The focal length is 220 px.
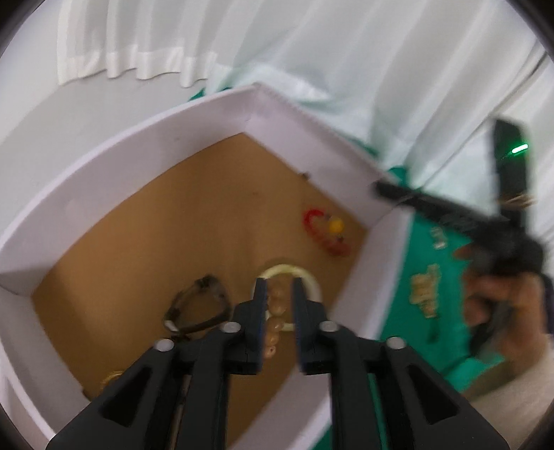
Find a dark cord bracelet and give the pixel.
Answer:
(197, 310)

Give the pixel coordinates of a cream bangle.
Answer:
(307,278)

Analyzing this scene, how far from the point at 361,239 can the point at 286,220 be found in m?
0.134

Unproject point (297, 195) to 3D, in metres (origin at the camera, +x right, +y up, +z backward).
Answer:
(0.032, 0.046, -0.342)

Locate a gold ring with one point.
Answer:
(112,377)

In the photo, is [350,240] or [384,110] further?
[384,110]

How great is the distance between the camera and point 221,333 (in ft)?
0.224

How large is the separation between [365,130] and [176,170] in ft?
1.474

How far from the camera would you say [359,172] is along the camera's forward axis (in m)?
0.305

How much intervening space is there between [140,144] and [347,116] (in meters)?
0.463

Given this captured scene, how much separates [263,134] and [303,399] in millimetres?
381

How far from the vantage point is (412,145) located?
0.461m

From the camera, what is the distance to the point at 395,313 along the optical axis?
0.958 feet

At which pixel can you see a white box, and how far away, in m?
(144, 144), 0.208 m

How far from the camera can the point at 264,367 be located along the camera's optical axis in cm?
20.1

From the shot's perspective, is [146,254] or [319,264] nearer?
[146,254]

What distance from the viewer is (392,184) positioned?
0.595ft

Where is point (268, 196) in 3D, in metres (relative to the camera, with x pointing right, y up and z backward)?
(-0.013, 0.042, -0.322)

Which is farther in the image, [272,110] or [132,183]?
[272,110]

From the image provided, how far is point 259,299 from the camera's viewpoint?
0.092 meters

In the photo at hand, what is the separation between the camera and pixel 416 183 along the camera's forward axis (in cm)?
50.4

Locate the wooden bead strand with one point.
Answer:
(273, 322)
